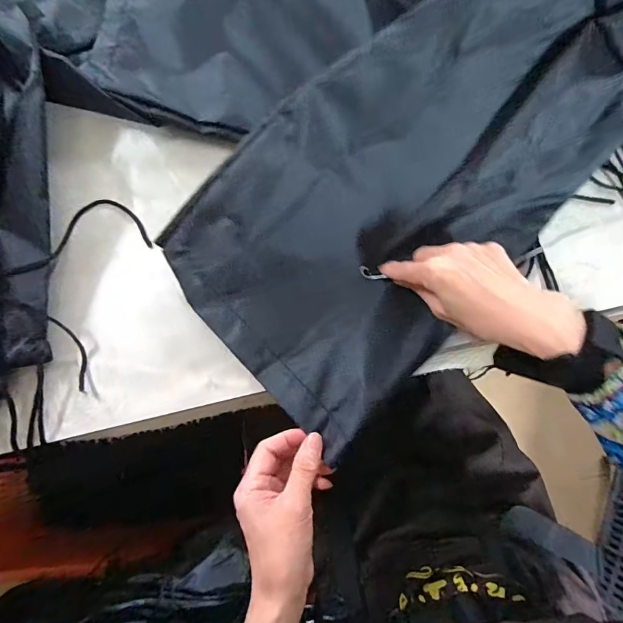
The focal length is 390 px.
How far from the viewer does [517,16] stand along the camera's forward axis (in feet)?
0.942

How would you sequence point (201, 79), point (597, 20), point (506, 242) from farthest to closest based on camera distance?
point (201, 79) → point (506, 242) → point (597, 20)

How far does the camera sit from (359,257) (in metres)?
0.377

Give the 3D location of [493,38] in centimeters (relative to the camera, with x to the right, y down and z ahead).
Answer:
(14.4, -21.4, 29.6)

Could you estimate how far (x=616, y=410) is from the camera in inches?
10.05

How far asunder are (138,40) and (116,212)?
18.4 centimetres

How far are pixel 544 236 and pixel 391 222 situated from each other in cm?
15.6

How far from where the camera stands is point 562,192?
13.62 inches

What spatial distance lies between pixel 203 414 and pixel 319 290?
0.213 metres

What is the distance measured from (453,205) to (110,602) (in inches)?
30.96

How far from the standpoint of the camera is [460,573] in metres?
0.369

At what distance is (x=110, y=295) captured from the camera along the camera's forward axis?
40.3 centimetres

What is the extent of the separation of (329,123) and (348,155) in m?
0.029

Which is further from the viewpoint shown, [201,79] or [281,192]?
[201,79]

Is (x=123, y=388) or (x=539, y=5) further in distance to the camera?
(x=123, y=388)

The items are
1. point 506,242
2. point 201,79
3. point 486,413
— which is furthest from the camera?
point 486,413

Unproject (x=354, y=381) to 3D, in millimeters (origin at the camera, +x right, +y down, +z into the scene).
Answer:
(40, 62, 340)

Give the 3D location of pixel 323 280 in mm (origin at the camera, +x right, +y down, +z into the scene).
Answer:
(14, -30, 380)

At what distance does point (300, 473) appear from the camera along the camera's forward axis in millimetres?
313

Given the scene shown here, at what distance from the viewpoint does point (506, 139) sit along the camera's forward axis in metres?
0.332

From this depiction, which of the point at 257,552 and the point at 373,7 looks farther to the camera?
the point at 373,7

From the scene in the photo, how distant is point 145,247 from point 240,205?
13.1 cm

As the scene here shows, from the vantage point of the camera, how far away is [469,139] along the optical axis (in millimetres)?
336
